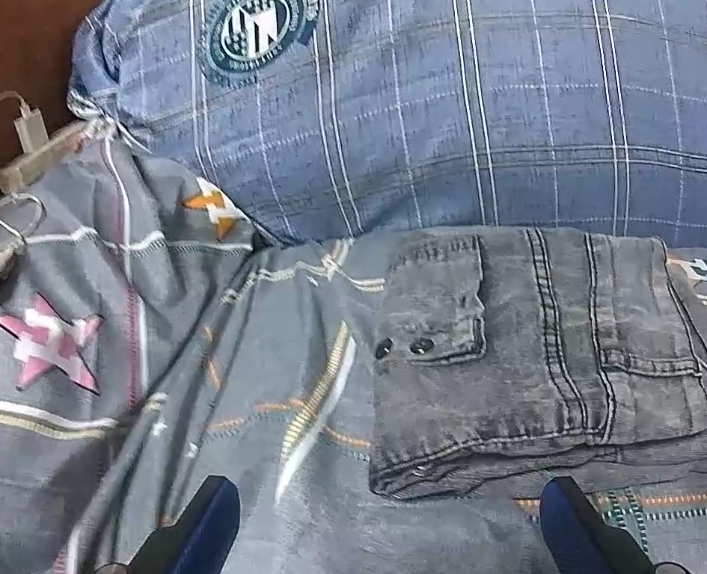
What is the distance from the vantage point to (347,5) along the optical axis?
0.480 meters

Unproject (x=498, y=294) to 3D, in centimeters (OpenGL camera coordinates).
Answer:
(9.8, -0.3, -30.1)

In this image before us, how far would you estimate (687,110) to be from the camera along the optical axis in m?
0.420

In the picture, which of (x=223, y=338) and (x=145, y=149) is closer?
(x=223, y=338)

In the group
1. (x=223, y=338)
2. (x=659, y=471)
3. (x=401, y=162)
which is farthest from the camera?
(x=401, y=162)

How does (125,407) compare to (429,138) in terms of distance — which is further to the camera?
(429,138)

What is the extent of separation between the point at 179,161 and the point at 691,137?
0.650 meters

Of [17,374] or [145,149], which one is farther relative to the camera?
[145,149]

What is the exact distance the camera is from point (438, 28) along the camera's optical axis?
469mm

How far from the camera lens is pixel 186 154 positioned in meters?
0.570

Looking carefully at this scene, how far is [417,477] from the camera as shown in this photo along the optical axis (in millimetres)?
229

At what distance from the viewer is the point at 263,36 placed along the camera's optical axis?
513 mm

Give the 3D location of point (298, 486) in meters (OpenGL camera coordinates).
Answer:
(-0.035, -0.119, -0.256)

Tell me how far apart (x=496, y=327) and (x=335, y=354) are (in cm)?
14.1

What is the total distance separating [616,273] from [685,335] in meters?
0.069

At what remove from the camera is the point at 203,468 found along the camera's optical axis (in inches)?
11.82

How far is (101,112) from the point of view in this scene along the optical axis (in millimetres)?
597

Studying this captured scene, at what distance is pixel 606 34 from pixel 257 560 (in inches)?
24.16

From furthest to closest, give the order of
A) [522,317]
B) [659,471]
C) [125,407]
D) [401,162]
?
[401,162] → [125,407] → [522,317] → [659,471]

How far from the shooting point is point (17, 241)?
394mm

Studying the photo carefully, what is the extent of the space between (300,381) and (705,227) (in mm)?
529

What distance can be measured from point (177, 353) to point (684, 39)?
2.213 ft

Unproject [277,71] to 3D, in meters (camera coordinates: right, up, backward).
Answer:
(-0.095, 0.269, -0.520)
